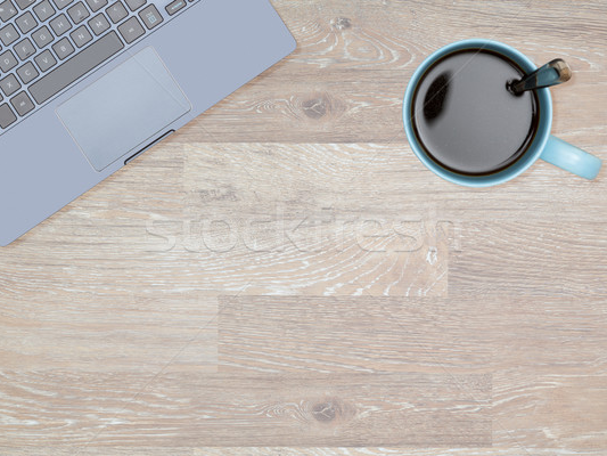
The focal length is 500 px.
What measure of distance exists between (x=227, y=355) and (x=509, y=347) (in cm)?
34

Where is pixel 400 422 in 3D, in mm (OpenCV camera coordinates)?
(115, 232, 596)

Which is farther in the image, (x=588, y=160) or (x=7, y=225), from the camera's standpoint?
(x=7, y=225)

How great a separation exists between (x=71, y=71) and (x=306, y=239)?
32cm

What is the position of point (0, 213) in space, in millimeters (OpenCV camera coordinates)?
(-341, -16, 561)

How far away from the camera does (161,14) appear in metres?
0.54

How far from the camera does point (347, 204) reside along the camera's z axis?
0.59m

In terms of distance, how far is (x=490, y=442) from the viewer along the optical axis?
592 mm

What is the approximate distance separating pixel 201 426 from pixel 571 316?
0.46 meters

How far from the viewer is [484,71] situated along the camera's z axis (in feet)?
1.75

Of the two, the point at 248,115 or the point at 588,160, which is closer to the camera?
the point at 588,160

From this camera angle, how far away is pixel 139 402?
0.59 meters

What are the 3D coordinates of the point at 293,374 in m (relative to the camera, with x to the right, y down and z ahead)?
(-0.01, 0.17, 0.59)

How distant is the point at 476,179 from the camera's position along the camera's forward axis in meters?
0.49

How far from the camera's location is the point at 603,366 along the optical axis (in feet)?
1.94

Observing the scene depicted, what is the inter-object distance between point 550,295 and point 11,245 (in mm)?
641

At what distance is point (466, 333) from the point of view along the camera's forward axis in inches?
23.4

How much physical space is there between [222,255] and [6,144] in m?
0.26

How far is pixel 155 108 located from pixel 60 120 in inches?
4.0

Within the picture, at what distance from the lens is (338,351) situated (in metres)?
0.60
